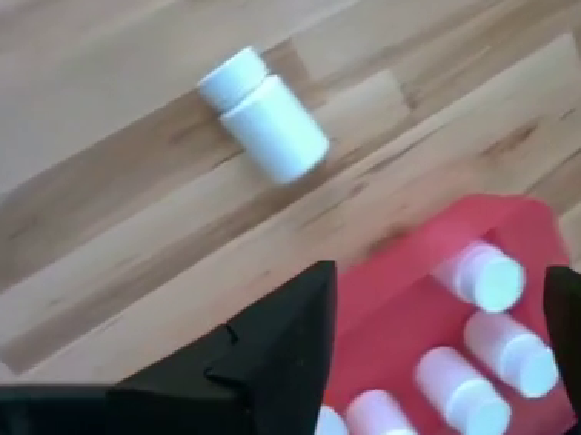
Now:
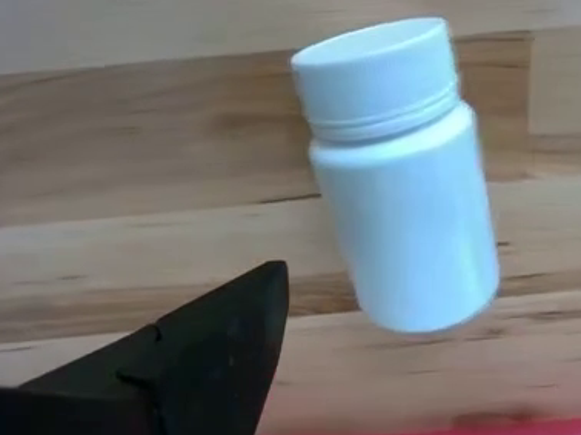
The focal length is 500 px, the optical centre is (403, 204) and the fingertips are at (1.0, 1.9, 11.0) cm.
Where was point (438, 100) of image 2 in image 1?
[261, 73]
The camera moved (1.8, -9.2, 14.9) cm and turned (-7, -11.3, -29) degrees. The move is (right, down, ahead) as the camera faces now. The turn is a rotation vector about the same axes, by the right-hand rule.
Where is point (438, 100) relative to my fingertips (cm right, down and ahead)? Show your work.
Match in image 1: (261, 73)
Lens distortion: small
Corrected for the turn = (261, 73) rotated by (7, 11.3, 29) degrees = (453, -19)
Parallax in y = -19 - 100 = -119 px
Pixels from centre = -19 - 204 = -223 px
Depth = (focal length · move down - pixels from centre · move ahead) / parallax = (500 · (-9.2) - (-223) · 14.9) / (-119) = (-4600 - (-3322.7)) / (-119) = -1277.3 / (-119) = 10.7 cm
Right of the camera = (x - centre x) · depth / focal length = (438 - 403) · 10.7 / 500 = 0.7 cm
Down from the camera = (y - centre y) · depth / focal length = (100 - 204) · 10.7 / 500 = -2.2 cm
From the fingertips = (right, down, depth) - fingertips = (0.7, -2.2, 10.7) - (1.0, 1.9, 11.0) = (-0.3, -4.1, -0.3) cm
Is that point where the fingertips would close? no
